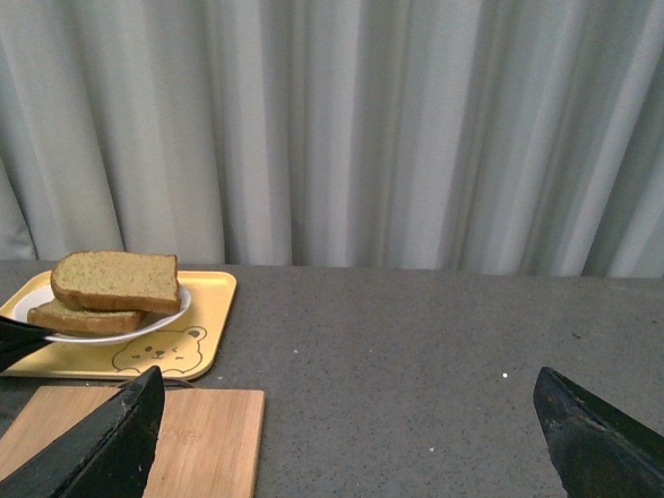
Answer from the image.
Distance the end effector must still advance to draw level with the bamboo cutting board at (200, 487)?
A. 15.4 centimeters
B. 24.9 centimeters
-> A. 15.4 centimeters
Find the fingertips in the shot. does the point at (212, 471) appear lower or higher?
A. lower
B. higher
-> A. lower
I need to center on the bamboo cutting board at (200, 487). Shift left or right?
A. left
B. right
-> A. left
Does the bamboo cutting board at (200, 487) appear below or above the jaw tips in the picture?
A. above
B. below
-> B. below
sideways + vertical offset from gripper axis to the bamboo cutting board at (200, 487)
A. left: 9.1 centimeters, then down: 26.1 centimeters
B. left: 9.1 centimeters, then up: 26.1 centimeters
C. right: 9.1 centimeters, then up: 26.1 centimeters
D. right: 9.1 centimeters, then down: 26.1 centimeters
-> A. left: 9.1 centimeters, then down: 26.1 centimeters
